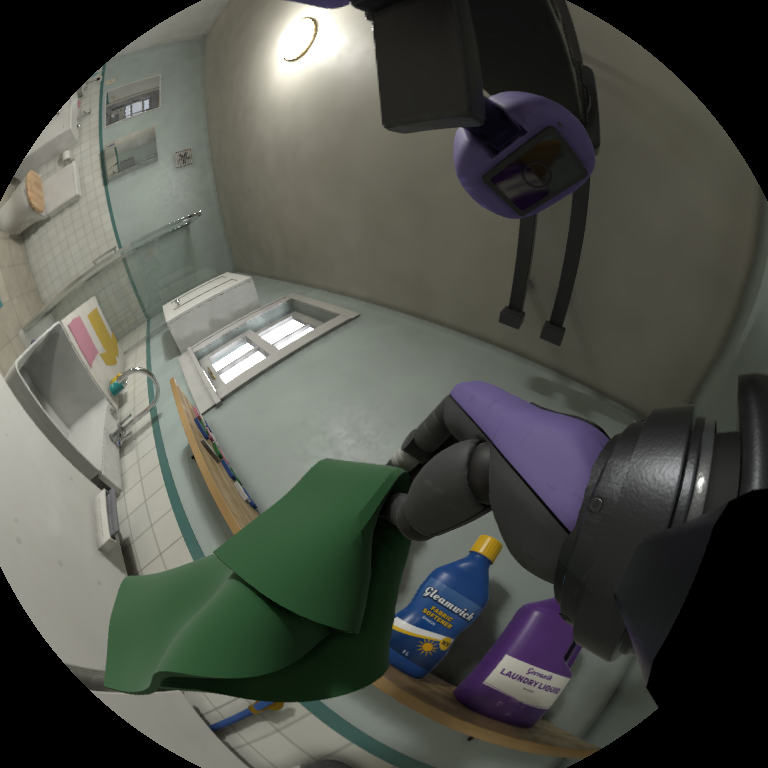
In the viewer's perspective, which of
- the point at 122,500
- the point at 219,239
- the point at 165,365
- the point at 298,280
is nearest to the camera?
the point at 122,500

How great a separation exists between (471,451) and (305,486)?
105mm

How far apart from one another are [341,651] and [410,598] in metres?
0.42

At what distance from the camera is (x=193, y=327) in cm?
118.3

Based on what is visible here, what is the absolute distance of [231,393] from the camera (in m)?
0.86

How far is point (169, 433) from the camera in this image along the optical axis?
73.0cm

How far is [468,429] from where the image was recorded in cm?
9.4

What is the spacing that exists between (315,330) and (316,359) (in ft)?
0.72

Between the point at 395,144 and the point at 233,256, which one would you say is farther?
the point at 233,256

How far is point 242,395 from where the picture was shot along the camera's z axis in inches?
33.92

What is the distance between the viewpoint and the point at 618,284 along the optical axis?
505 millimetres

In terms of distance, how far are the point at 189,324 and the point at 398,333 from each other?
1.20 metres

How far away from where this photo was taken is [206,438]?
1.880 ft

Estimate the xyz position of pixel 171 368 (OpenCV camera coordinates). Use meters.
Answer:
(-1.174, -0.086, 1.073)

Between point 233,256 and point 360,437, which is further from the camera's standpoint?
point 233,256

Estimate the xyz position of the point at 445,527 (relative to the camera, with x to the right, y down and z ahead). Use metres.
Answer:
(0.023, 0.055, 0.085)

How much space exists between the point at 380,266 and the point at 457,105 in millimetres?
1161

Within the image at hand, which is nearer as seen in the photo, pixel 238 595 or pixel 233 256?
pixel 238 595

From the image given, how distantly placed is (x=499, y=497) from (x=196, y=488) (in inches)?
32.41

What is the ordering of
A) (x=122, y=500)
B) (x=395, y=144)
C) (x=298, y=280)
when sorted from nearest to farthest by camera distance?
1. (x=122, y=500)
2. (x=395, y=144)
3. (x=298, y=280)

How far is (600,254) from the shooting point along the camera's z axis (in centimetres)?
50.2

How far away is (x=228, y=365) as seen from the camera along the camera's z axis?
1.11 m

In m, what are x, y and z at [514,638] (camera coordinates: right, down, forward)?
(0.193, 0.376, 0.206)
